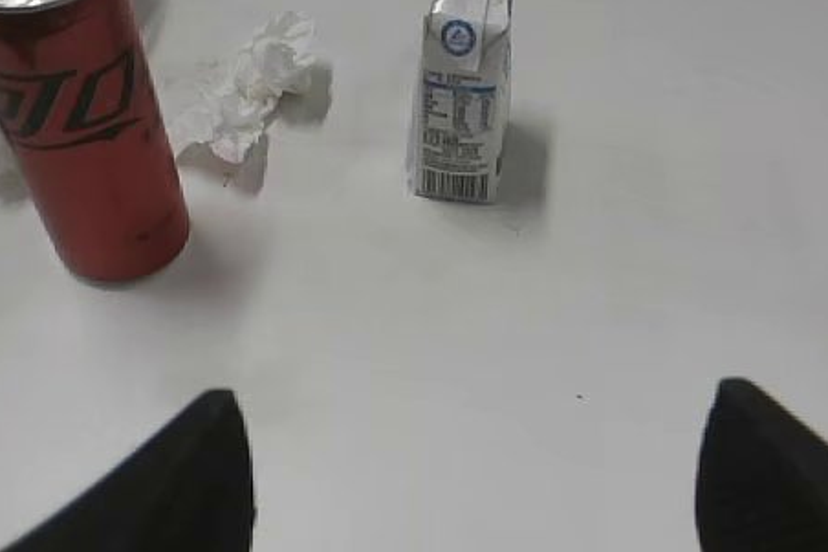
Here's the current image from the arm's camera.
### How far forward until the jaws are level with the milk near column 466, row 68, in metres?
~0.261 metres.

